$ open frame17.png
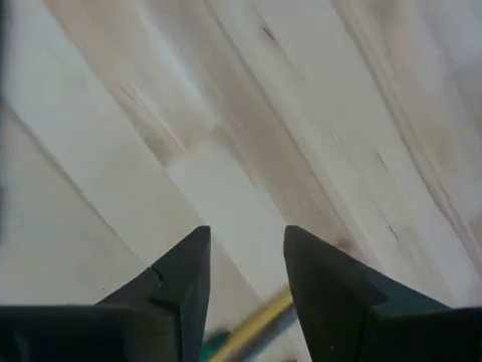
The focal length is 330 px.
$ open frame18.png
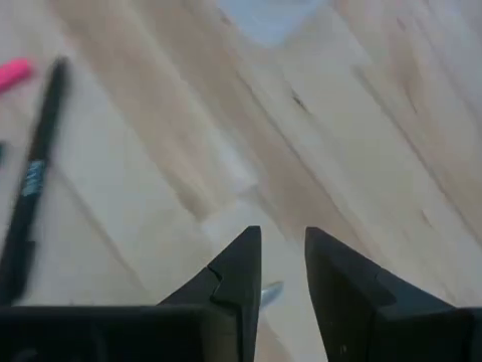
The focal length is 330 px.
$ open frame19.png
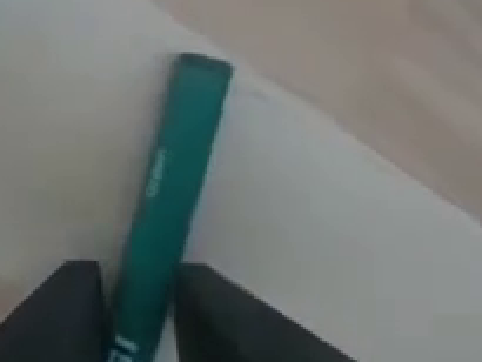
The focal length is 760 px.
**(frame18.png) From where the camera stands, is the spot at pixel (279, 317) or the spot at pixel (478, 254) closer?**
That would be the spot at pixel (279, 317).

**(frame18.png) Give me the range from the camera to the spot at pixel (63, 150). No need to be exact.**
Around 19 cm.

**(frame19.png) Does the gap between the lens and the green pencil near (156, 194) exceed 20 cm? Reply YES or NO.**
NO

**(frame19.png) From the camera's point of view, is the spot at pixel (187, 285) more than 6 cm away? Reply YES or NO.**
YES

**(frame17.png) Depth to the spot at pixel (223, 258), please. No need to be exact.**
That's 20 cm.

